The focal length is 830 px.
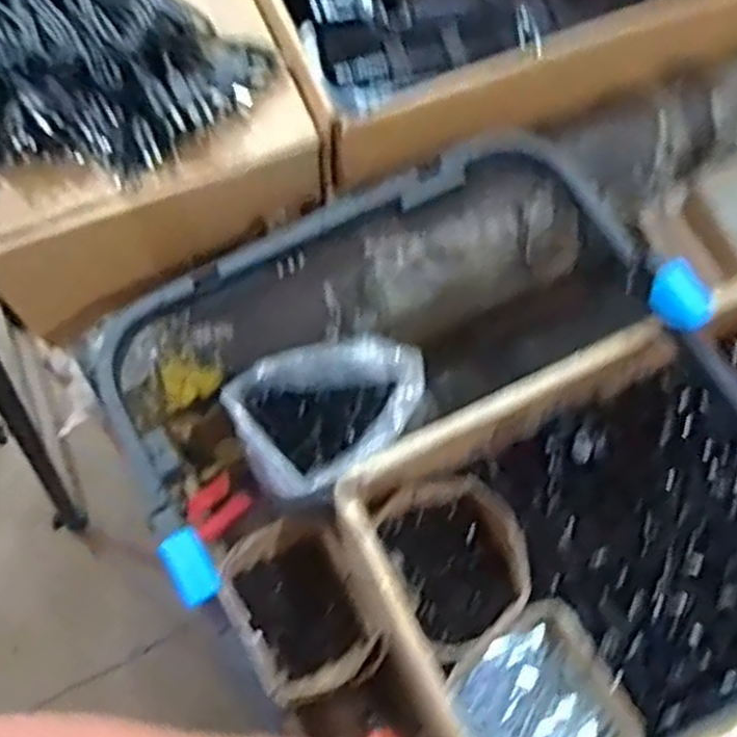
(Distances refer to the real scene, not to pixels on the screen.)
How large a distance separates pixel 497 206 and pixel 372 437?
0.255 m

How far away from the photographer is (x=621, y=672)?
79.4cm

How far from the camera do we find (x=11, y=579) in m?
1.651

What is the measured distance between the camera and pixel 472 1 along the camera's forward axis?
3.286 feet

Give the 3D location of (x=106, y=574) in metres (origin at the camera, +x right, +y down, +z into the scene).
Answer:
(-0.506, 0.399, 1.613)

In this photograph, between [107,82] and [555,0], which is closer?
[107,82]

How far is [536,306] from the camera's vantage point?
3.389 ft

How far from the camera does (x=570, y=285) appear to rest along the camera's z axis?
1.021m

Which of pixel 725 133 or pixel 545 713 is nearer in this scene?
pixel 545 713

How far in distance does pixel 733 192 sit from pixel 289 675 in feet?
3.384

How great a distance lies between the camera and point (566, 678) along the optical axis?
2.661 feet

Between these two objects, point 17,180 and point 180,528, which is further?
point 17,180

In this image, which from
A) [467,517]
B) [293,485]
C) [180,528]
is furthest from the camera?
[467,517]

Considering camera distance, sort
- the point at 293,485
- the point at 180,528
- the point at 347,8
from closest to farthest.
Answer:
1. the point at 180,528
2. the point at 293,485
3. the point at 347,8

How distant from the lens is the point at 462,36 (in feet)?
3.253

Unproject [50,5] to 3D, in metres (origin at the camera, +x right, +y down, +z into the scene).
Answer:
(-0.308, -0.352, 0.827)

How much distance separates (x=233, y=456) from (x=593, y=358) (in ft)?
1.351

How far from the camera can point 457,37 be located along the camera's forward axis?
99.1 centimetres

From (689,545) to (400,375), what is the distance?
359mm

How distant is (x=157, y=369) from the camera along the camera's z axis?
0.784m

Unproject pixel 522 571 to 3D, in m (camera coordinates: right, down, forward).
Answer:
(0.149, 0.196, 0.792)

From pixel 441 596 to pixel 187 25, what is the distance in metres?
0.608

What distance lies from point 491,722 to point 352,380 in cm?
35.7
